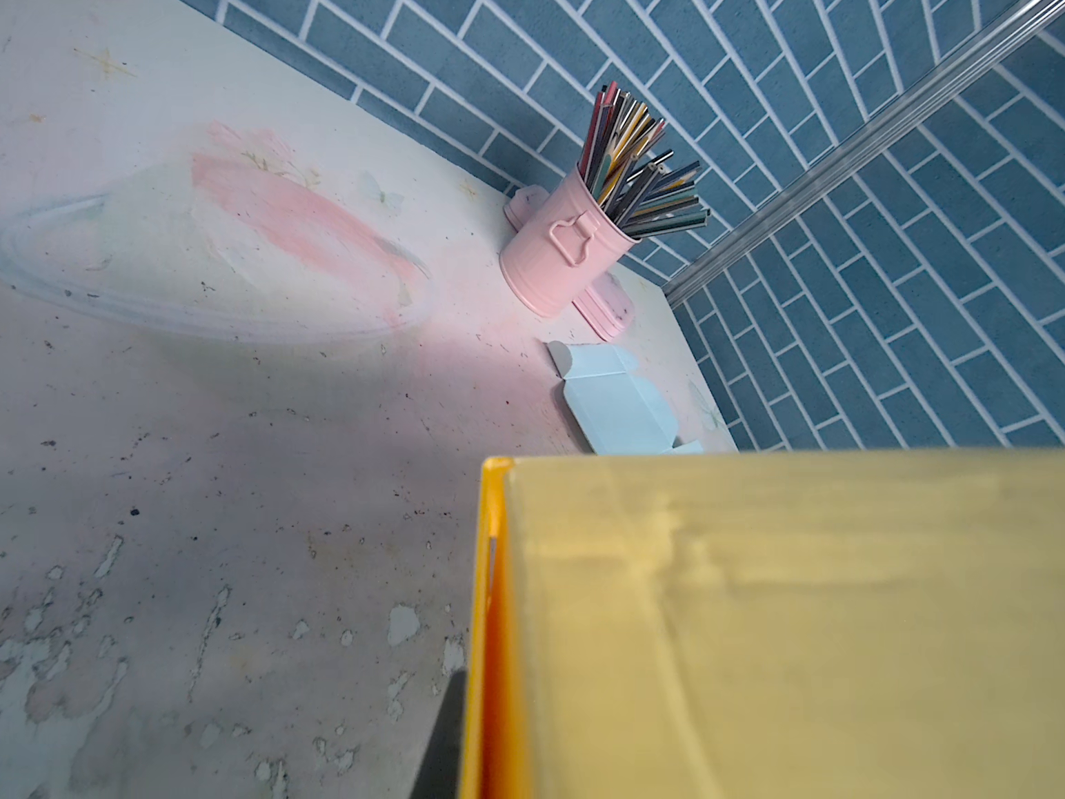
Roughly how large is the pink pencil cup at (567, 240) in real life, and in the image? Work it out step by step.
Actual size ≈ 11.3 cm
Edge pixels: (512, 289), (602, 210)
Size in pixels = √((602 − 512)² + (289 − 210)²) = 120 px
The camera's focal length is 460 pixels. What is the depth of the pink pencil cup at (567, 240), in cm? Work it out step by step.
Distance from the camera = focal length × actual size ÷ size in pixels = 460 × 11.3 ÷ 120 = 43.3 cm
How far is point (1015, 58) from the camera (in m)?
0.599
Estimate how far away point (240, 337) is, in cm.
27.0
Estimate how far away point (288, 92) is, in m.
0.404
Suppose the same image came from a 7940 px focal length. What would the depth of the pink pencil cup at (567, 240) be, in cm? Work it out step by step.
Distance from the camera = focal length × actual size ÷ size in pixels = 7940 × 11.3 ÷ 120 = 747.7 cm
